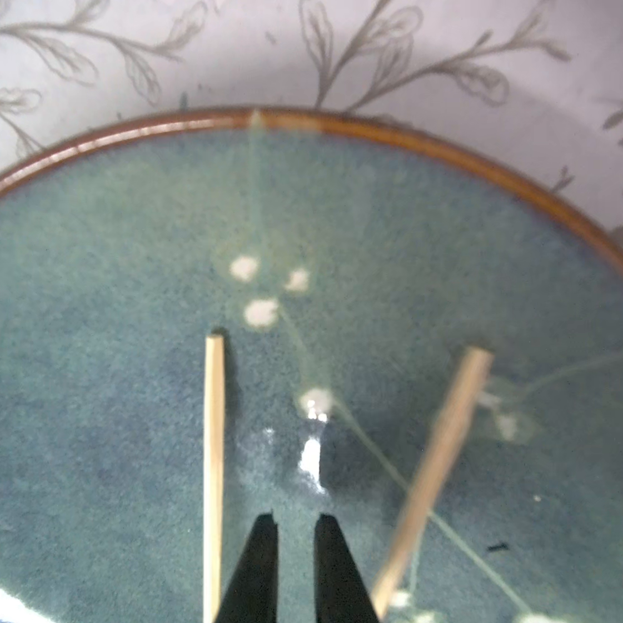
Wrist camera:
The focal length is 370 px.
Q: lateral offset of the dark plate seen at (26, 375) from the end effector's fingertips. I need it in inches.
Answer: Left 2.7 inches.
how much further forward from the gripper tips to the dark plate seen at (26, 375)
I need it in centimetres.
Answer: 1.5 centimetres.
